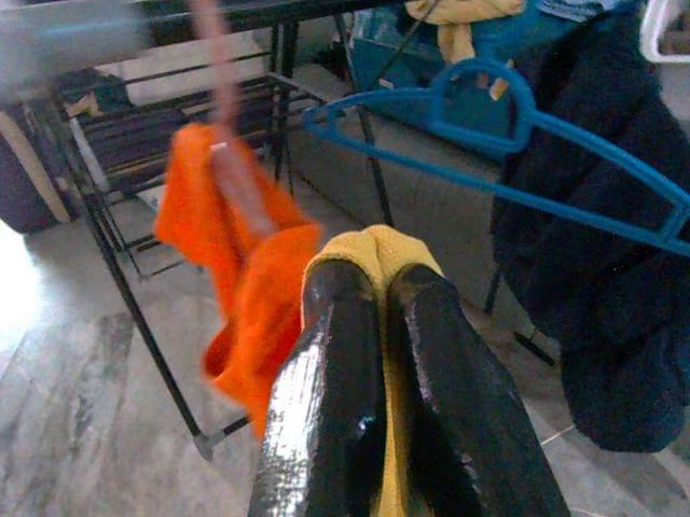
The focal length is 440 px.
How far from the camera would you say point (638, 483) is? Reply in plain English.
Point (638, 483) sits 79.8 centimetres from the camera.
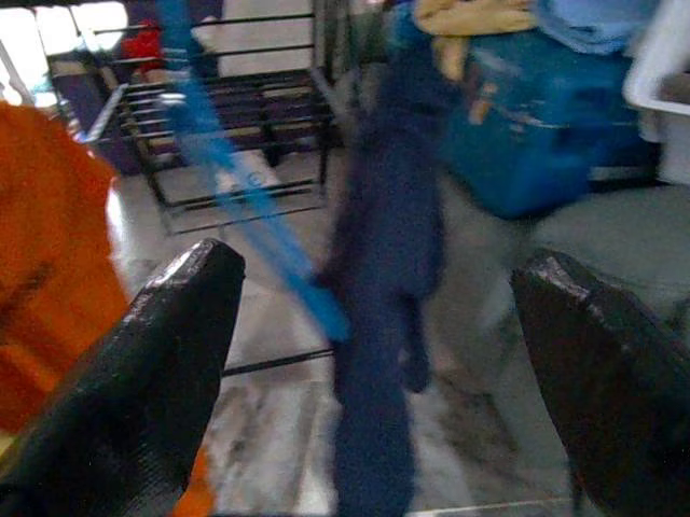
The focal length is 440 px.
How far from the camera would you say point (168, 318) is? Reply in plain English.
Point (168, 318) sits 6.8 centimetres from the camera.
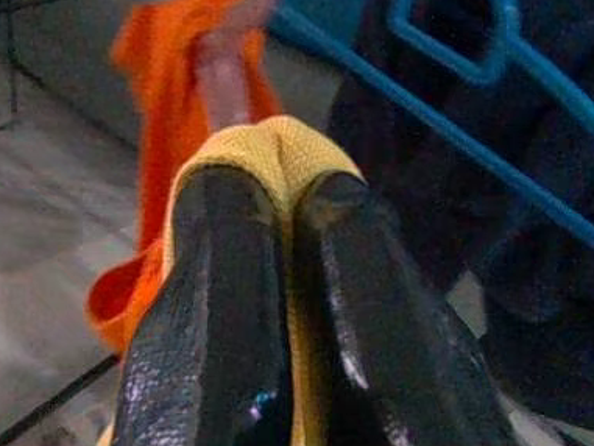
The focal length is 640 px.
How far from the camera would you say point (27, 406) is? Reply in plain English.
Point (27, 406) sits 86.9 centimetres from the camera.
